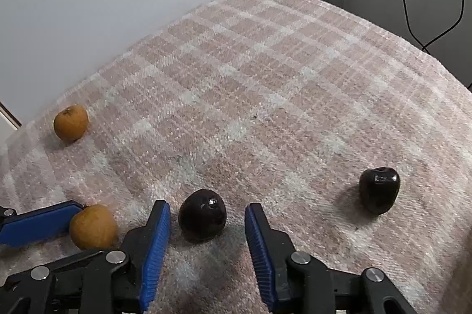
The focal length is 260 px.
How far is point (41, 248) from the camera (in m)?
0.130
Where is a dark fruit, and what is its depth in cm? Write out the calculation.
Pixel: (202, 216)
Endpoints: (180, 226), (224, 204)
Size in the image = √((224 − 180)² + (226 − 204)²) = 49 px
True size ≈ 2.4 cm
Depth = focal length × true size / size in the image = 260 × 2.4 / 49 = 12.7 cm
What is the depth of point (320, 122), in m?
0.153
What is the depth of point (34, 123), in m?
0.203
